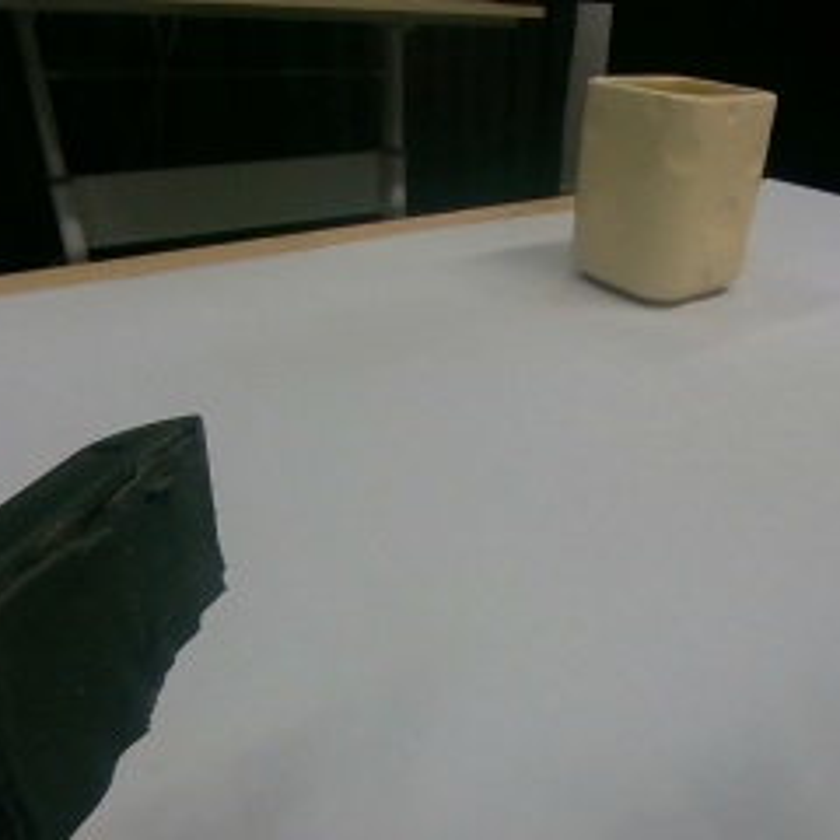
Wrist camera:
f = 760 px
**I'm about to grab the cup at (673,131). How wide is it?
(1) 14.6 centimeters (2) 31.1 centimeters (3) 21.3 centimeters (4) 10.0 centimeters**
(4) 10.0 centimeters

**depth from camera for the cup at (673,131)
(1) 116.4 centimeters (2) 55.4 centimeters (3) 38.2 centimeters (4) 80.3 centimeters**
(3) 38.2 centimeters

